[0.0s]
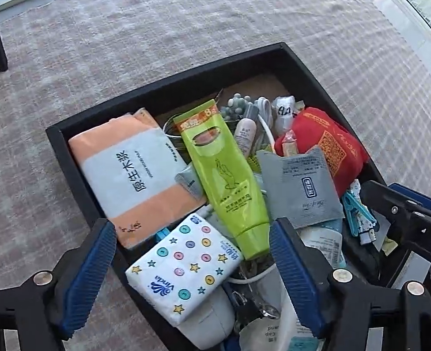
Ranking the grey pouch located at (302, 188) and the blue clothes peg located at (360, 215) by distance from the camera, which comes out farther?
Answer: The blue clothes peg
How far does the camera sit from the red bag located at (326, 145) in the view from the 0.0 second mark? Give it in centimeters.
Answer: 26.0 cm
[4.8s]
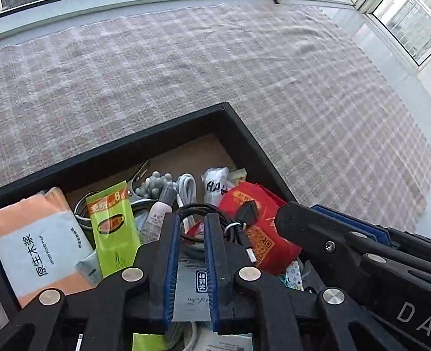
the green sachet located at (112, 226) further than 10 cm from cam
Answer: Yes
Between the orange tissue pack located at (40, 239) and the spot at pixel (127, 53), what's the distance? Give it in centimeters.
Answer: 29.9 cm
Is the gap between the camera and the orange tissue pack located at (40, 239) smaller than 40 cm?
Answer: Yes
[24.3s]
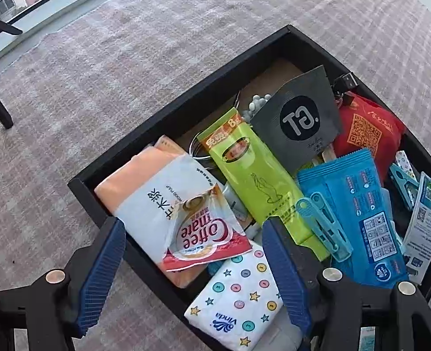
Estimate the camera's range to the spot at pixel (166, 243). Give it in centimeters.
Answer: 20.3 cm
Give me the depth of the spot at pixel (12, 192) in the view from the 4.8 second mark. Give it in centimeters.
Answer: 20.0 cm
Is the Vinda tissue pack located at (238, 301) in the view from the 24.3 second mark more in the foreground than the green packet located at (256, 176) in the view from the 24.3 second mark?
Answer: Yes
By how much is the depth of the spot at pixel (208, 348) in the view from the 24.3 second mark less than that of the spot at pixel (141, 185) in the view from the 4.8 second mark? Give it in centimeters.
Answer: 7.5 cm
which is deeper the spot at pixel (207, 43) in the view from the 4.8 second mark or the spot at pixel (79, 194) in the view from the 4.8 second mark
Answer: The spot at pixel (207, 43) in the view from the 4.8 second mark
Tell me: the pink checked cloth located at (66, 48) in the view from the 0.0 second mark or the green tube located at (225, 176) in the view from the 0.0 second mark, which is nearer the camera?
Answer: The green tube
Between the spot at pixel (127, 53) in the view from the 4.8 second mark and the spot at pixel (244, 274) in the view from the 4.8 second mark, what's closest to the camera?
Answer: The spot at pixel (244, 274) in the view from the 4.8 second mark
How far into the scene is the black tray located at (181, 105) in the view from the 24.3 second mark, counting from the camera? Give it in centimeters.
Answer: 24.8 cm
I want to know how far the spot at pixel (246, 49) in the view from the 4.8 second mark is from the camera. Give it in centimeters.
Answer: 47.7 cm
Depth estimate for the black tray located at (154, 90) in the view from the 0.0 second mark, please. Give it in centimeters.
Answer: 25.6 cm
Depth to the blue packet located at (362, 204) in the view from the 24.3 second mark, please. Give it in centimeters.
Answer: 19.2 cm
